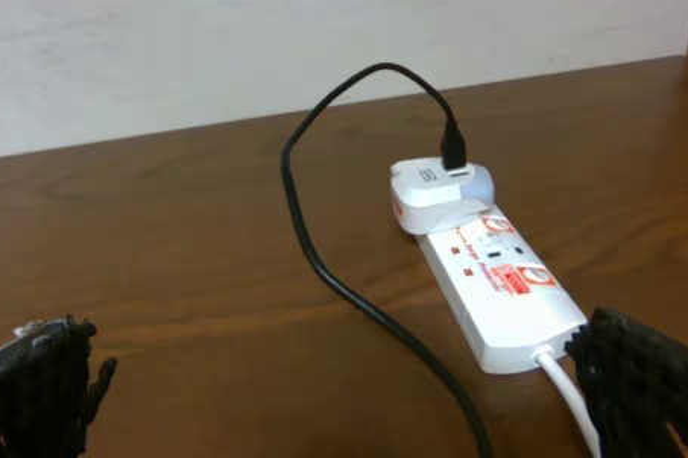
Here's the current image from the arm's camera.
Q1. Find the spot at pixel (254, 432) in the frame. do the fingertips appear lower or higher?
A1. Higher

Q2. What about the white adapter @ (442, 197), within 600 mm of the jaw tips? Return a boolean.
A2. True

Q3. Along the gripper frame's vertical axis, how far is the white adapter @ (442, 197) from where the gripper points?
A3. 78 mm down

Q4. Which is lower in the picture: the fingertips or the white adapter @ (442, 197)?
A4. The fingertips

